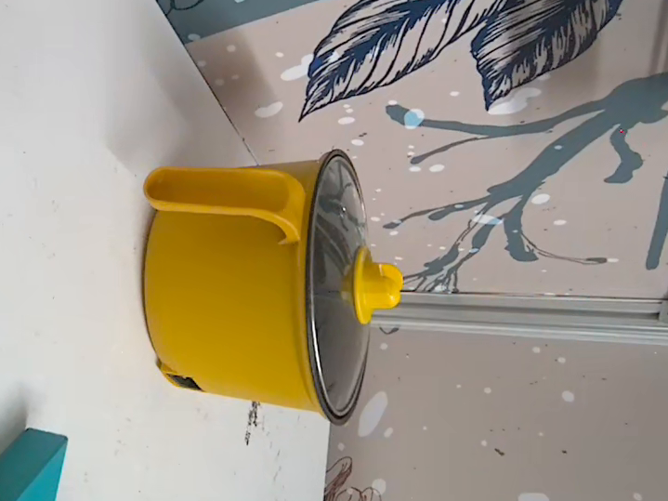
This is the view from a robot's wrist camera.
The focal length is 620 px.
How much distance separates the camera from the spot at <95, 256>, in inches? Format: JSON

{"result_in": 14.6}

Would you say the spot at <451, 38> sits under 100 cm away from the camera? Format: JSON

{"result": true}

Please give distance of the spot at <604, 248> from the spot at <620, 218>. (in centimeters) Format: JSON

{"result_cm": 6.7}

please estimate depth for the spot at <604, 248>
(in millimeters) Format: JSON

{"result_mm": 843}

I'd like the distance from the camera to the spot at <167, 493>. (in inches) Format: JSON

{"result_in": 18.2}

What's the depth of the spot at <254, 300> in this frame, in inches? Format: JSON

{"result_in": 15.4}

